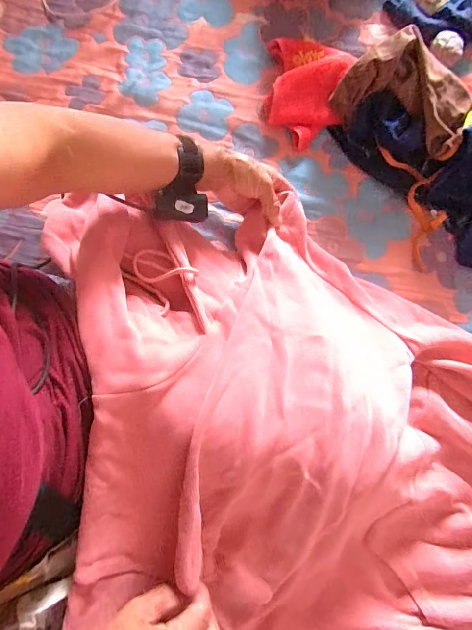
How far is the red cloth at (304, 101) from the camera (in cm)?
56.6
